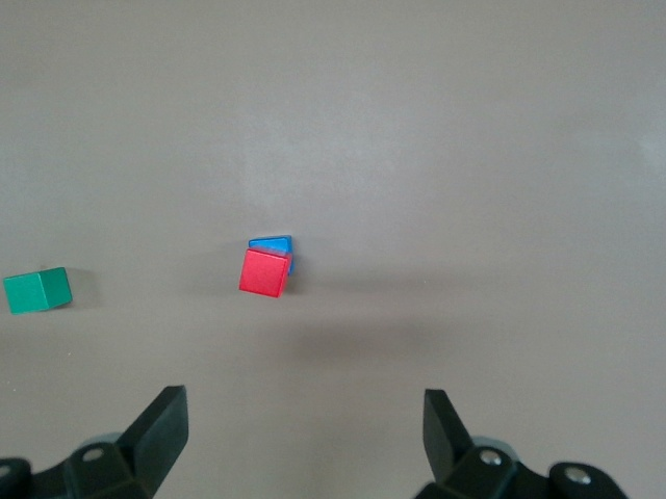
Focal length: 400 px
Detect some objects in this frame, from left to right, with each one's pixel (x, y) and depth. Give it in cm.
- green cube: [43, 290]; 51.8 cm
- red cube: [264, 271]; 46.3 cm
- blue cube: [281, 243]; 51.5 cm

